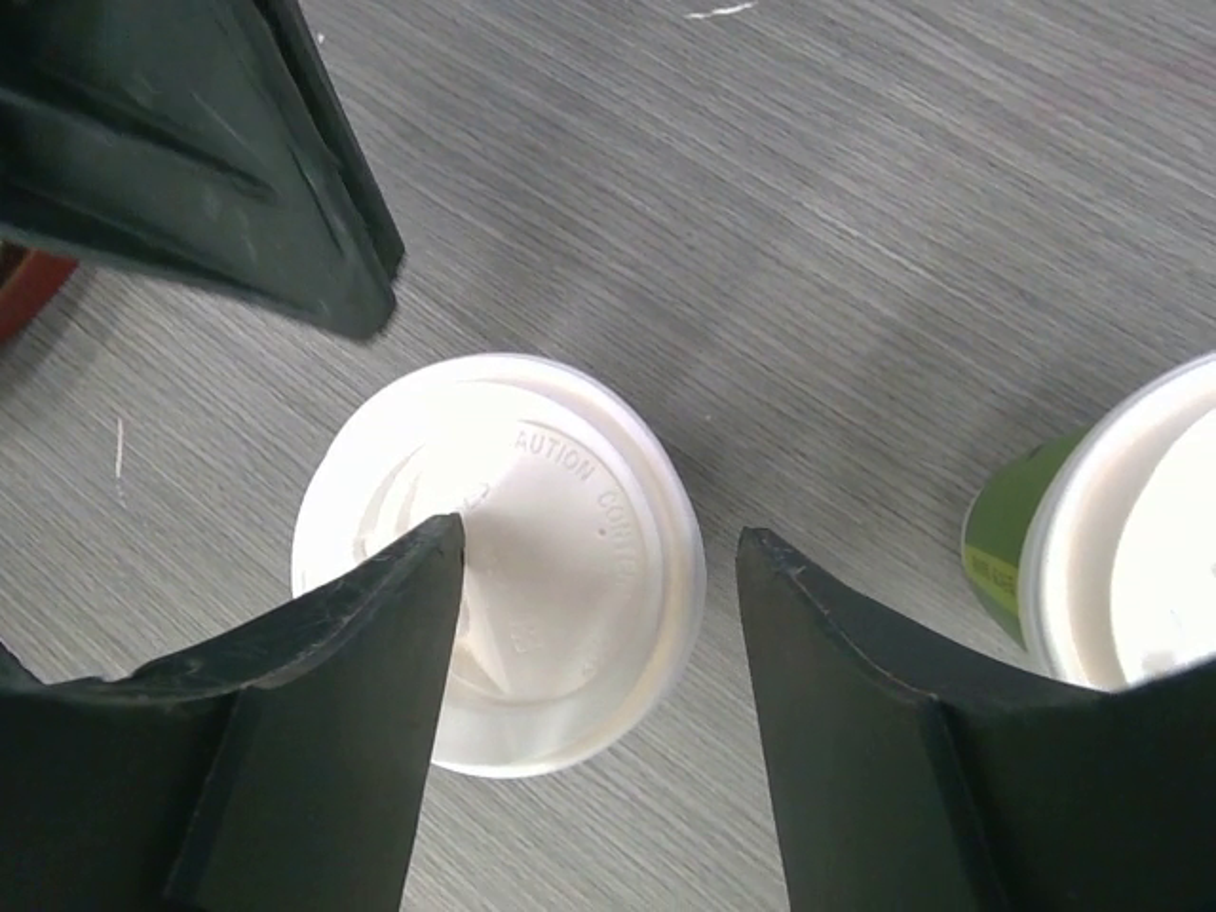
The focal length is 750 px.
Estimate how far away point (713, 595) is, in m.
0.257
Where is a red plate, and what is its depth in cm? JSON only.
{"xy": [31, 276], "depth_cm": 29.5}
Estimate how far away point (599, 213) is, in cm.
27.1
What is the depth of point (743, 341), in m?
0.259
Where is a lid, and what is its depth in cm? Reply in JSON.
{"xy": [584, 561], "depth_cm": 14.6}
